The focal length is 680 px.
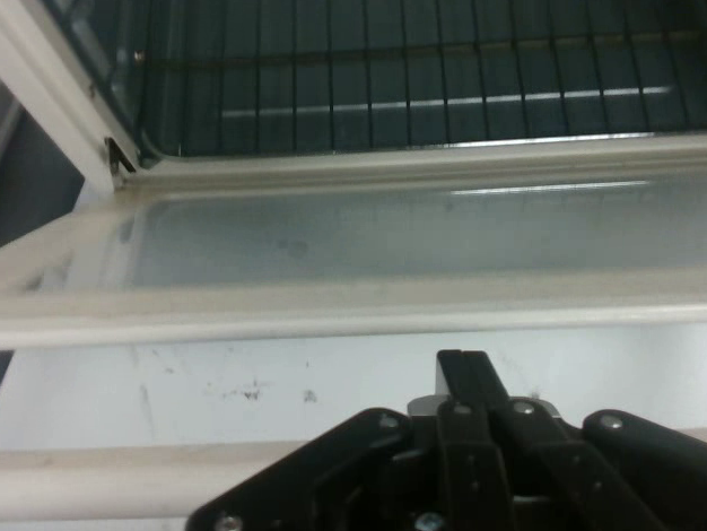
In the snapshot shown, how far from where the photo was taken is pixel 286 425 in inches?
15.45

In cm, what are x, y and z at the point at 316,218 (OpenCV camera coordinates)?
(-2.4, -3.0, 44.2)

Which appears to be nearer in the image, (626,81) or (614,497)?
(614,497)

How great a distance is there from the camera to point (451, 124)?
445 millimetres

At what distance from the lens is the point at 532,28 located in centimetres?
46.6

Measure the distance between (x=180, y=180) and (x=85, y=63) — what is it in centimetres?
10.2

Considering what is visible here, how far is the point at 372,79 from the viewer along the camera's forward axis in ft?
1.509

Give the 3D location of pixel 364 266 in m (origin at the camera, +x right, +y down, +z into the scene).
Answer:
(0.007, 0.000, 0.426)

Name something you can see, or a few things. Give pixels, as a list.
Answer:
- handle [115,478]
- door glass [363,238]

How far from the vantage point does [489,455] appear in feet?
0.370

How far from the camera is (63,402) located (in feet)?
1.323

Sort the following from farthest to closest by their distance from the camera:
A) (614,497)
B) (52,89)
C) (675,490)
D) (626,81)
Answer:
1. (626,81)
2. (52,89)
3. (675,490)
4. (614,497)

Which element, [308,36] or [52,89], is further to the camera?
[308,36]

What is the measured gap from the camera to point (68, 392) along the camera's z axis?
0.405 metres

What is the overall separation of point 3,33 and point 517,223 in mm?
297

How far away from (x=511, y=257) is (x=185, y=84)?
0.792ft

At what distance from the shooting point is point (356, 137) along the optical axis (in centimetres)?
44.6

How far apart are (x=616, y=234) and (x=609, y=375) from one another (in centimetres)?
9.0
